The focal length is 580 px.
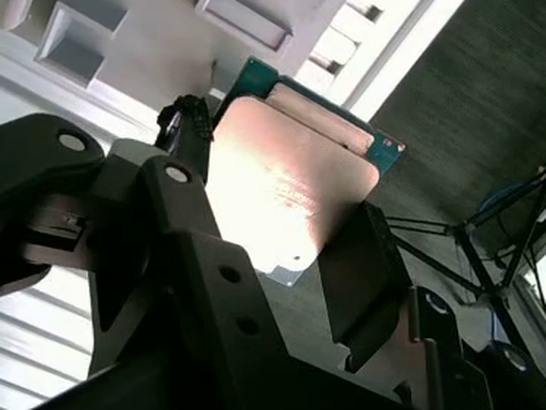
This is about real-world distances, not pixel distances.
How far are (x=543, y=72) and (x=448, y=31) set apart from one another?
23.3 centimetres

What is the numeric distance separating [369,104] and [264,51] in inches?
3.27

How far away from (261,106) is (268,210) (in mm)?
30

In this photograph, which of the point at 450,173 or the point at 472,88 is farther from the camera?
the point at 450,173

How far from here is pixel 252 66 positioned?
0.452 ft

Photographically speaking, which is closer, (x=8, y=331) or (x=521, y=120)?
(x=8, y=331)

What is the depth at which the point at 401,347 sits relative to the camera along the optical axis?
0.364ft

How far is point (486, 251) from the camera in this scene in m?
1.448

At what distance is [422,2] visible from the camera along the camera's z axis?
0.353 metres

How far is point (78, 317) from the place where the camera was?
47.7 cm

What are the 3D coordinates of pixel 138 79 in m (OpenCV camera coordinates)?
(-0.085, -0.079, 0.364)

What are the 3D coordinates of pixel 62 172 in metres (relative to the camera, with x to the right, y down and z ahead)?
(-0.036, -0.006, 0.097)

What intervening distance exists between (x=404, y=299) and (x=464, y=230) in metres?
1.254

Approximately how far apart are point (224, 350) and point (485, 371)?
64 millimetres

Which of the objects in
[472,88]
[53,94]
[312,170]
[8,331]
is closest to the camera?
[312,170]

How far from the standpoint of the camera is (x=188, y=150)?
0.129 meters

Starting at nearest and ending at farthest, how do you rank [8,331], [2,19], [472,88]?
[2,19] → [8,331] → [472,88]

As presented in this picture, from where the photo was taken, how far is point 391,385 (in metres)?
0.106

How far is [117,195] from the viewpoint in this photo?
0.347 feet

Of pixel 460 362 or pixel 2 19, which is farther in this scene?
pixel 2 19

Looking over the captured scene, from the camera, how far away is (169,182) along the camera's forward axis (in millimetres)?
108

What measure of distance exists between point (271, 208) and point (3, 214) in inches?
3.05

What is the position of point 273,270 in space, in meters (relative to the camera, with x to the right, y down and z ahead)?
(0.000, 0.019, 0.165)
